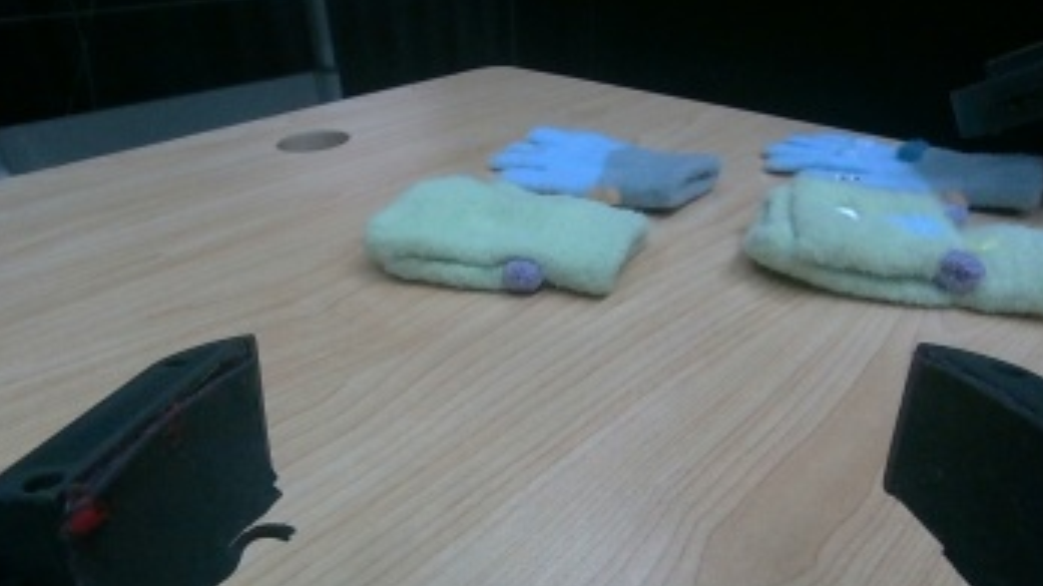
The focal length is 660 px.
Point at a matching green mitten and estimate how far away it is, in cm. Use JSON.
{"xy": [470, 232], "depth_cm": 27.0}
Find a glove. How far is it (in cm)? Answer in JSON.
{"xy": [575, 163], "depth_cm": 36.2}
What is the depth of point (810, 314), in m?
0.245
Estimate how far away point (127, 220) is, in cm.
34.2
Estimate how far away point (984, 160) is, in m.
0.332
